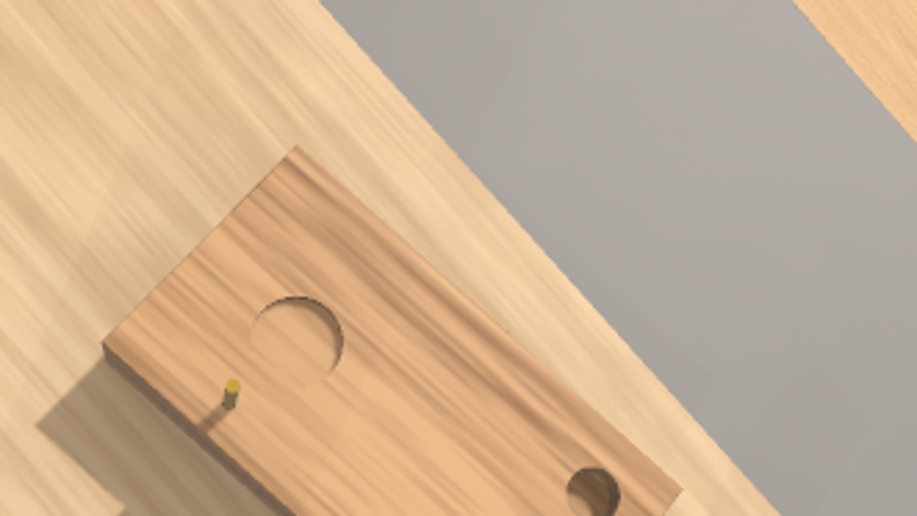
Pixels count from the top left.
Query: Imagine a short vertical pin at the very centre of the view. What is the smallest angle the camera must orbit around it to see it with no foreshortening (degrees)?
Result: roughly 71 deg
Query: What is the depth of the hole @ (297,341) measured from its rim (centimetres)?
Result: roughly 0.4 centimetres
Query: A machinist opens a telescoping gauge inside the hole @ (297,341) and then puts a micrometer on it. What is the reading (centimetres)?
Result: roughly 3.1 centimetres
